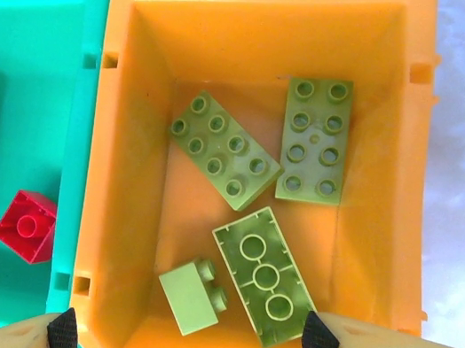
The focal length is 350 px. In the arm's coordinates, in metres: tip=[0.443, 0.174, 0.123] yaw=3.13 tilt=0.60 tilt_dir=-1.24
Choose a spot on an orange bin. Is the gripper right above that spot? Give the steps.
Orange bin: pixel (129, 97)
Going straight down, the gripper lands at: (228, 283)
Offset right in the image ≈ -0.033 m
Offset up in the image ≈ 0.082 m
Image right, in the arm's axes = (cos(yaw), sin(yaw)) = (cos(3.13), sin(3.13)) = (-1.000, 0.012)
Image up, in the arm's axes = (-sin(yaw), cos(yaw)) = (-0.012, -1.000)
Move = offset right * image right + offset up * image up = -0.033 * (-1.000, 0.012) + 0.082 * (-0.012, -1.000) = (0.032, -0.082) m
Goal = tip + move = (0.443, 0.174) + (0.032, -0.082) = (0.475, 0.092) m
Distance to move = sqrt(0.032^2 + (-0.082)^2) = 0.088 m
Lined up (within 0.02 m)? 0.088 >= 0.02, so no
